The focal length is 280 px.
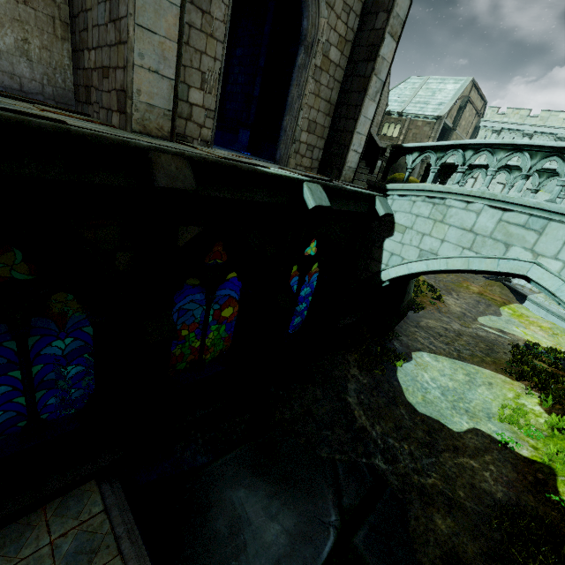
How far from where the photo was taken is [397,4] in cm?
786

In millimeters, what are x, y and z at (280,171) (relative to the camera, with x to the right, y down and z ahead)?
(-45, -2243, 5719)

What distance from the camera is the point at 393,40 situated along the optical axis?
27.4 feet

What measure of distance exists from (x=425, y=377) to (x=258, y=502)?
8.11 metres

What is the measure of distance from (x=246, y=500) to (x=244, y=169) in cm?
677

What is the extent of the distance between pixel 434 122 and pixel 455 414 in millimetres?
41761

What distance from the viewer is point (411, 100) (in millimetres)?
41250

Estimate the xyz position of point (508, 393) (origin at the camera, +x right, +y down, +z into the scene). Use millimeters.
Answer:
(8617, 4216, 10750)

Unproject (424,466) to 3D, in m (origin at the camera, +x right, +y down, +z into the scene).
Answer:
(3.93, 5.10, 7.83)

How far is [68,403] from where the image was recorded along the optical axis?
18.4ft

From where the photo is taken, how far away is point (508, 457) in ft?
27.2

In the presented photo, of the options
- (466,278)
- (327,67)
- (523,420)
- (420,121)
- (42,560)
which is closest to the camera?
(42,560)

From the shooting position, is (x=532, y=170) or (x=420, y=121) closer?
(x=532, y=170)

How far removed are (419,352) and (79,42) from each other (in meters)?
15.0

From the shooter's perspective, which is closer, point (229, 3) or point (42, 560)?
point (42, 560)

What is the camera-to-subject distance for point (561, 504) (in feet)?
22.9

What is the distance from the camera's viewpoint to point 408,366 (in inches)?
455

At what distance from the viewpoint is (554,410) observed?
9742 mm

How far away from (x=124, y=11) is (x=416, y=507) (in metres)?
11.5

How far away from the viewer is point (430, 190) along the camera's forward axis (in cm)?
768

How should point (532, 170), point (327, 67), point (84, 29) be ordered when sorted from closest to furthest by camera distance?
1. point (84, 29)
2. point (532, 170)
3. point (327, 67)

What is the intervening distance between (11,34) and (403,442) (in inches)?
541

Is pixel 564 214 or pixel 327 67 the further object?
pixel 327 67
